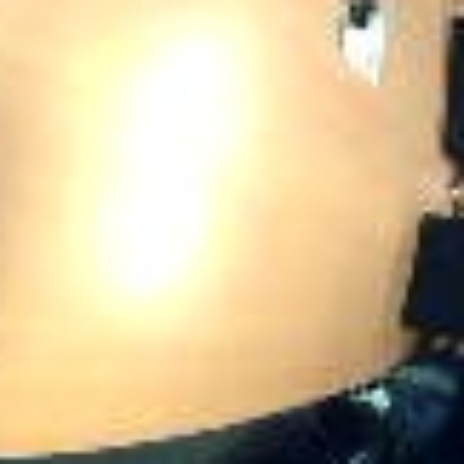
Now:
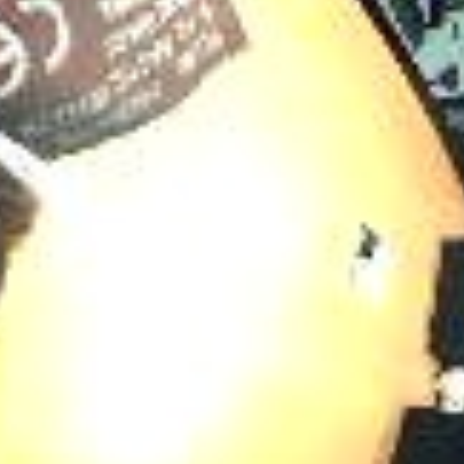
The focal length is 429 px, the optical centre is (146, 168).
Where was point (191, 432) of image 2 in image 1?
[119, 256]
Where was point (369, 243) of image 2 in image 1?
[364, 10]
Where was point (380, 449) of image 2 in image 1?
[396, 269]
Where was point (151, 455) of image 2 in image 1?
[58, 295]
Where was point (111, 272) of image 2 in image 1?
out of view
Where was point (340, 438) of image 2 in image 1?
[345, 254]
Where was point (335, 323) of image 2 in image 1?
[324, 101]
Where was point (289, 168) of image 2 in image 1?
out of view
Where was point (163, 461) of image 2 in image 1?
[79, 301]
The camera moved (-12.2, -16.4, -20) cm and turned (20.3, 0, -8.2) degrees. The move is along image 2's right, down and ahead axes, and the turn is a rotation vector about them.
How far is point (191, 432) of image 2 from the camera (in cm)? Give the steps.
Match in image 1: (119, 256)
Lens distortion: too large to triangulate
Estimated depth ~ 59.0 cm
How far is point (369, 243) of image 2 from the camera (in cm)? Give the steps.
Match in image 1: (364, 10)
Lens distortion: too large to triangulate
Estimated depth ~ 95.2 cm
